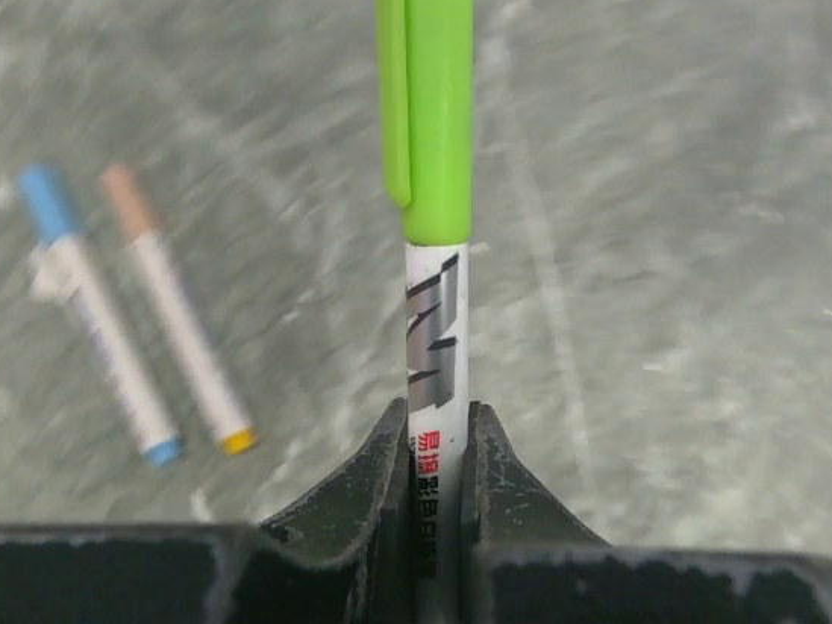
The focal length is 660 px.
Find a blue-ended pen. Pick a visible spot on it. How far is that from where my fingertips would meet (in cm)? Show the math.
Where the fingertips would meet: at (450, 414), depth ~ 14.9 cm
Blue-ended pen: at (43, 190), depth ~ 24.8 cm
Ahead = object depth - fingertip depth = 24.8 - 14.9 = 9.9 cm
Right of the fingertips ~ -16.0 cm
Down from the fingertips ~ -7.4 cm
Straight-line distance = sqrt(ahead**2 + right**2 + down**2) = sqrt(9.9**2 + (-16.0)**2 + (-7.4)**2) = 20.2 cm
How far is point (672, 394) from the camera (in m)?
0.335
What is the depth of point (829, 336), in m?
0.380
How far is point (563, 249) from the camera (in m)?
0.330
